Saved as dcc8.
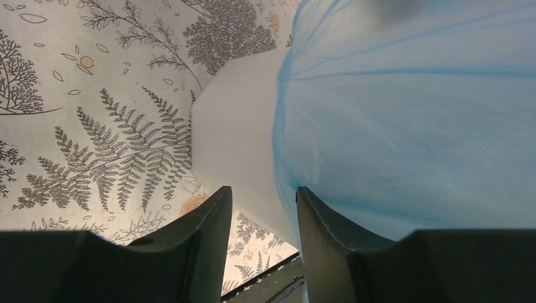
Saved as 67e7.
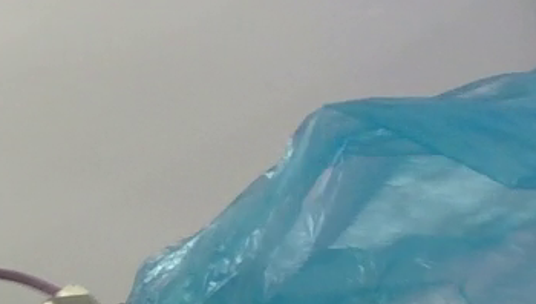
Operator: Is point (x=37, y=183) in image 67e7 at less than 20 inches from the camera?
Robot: No.
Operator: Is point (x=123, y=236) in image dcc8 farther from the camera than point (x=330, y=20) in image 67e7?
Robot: No.
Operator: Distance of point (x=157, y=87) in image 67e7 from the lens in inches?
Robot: 29.7
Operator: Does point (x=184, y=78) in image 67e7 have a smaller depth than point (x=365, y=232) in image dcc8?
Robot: No.
